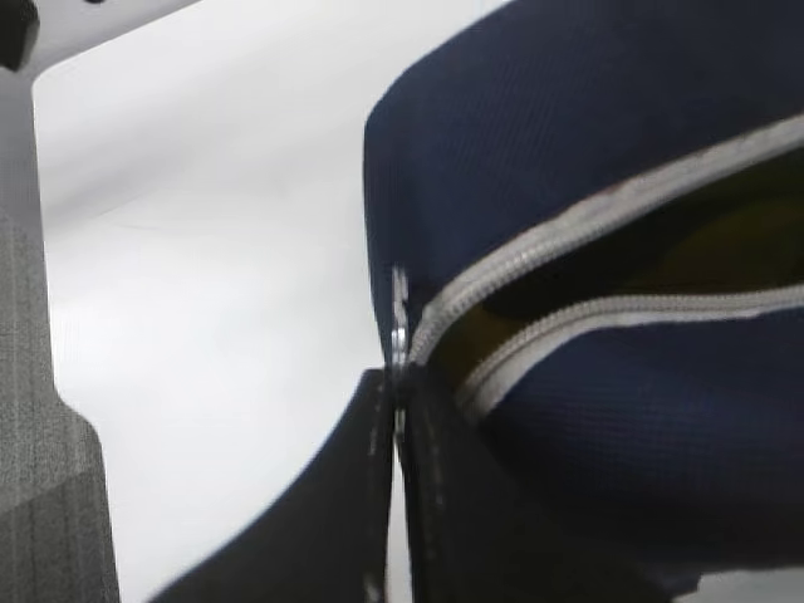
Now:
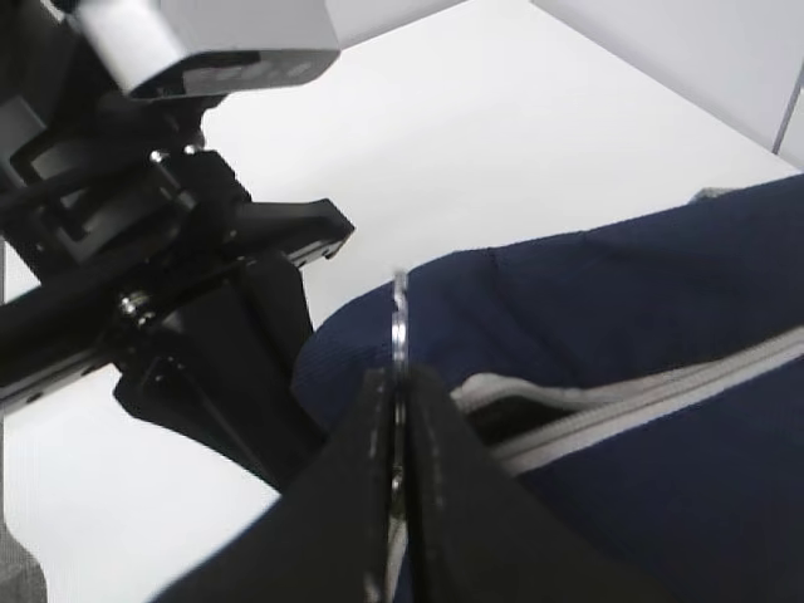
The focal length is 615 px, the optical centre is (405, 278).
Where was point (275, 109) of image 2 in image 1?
out of view
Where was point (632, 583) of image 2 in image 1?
on the gripper
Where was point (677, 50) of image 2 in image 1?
out of view
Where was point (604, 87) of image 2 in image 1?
out of view
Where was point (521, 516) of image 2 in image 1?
on the gripper
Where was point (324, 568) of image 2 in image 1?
on the gripper
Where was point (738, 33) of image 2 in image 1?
out of view
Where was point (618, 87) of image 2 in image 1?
out of view
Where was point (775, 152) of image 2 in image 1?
out of view
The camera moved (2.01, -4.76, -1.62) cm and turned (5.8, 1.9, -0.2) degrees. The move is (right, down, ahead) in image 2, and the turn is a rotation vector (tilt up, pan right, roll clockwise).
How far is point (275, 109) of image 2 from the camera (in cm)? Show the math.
Match in image 1: out of view, so can't triangulate
Depth by eye ≈ 71.5 cm
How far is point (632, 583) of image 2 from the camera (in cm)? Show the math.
Match in image 1: it moves with the camera, so can't triangulate
Depth by eye ≈ 5.7 cm
